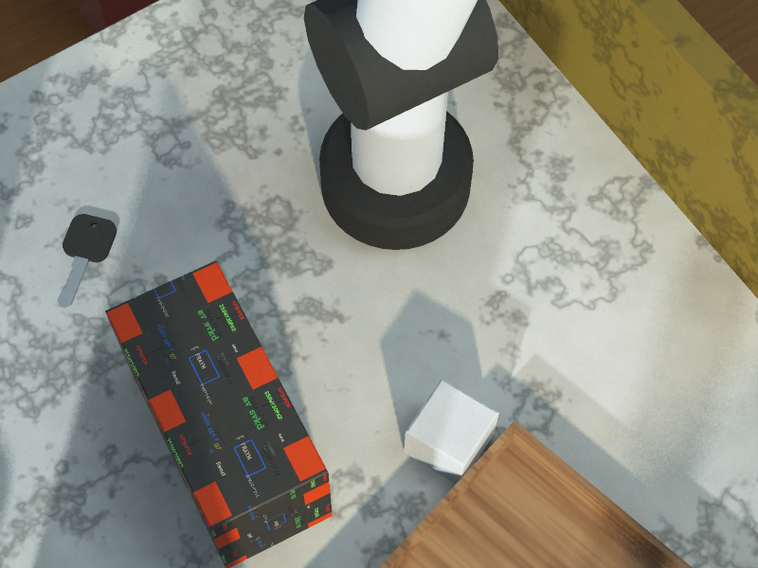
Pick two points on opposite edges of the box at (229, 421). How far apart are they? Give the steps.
Physical size ≈ 14.4 cm
Edges: (163, 284), (286, 539)
Apparent size = sqrt((286 - 163)^2 + (539 - 284)^2) = 283 px
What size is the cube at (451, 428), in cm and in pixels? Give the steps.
Physical size ≈ 4.4 cm
Edges: (428, 466), (471, 397)
Apparent size = sqrt((471 - 428)^2 + (466 - 397)^2) = 81 px
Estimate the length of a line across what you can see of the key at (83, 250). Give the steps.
Physical size ≈ 5.8 cm
Edges: (61, 307), (98, 216)
Apparent size = sqrt((98 - 61)^2 + (307 - 216)^2) = 98 px
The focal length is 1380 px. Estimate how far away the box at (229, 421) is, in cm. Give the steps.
Depth = focal length * physical size / apparent size = 1380 * 14.4 / 283 = 70.2 cm
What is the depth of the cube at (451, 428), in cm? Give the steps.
Depth = focal length * physical size / apparent size = 1380 * 4.4 / 81 = 75.0 cm
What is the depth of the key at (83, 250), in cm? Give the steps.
Depth = focal length * physical size / apparent size = 1380 * 5.8 / 98 = 81.7 cm
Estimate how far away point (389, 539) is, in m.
0.717
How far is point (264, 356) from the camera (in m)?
0.678
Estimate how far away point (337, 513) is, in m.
0.723
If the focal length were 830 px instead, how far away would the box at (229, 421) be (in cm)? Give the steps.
Depth = focal length * physical size / apparent size = 830 * 14.4 / 283 = 42.2 cm
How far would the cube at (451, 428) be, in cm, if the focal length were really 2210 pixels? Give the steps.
Depth = focal length * physical size / apparent size = 2210 * 4.4 / 81 = 120.0 cm
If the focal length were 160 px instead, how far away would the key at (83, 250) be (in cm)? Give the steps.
Depth = focal length * physical size / apparent size = 160 * 5.8 / 98 = 9.5 cm
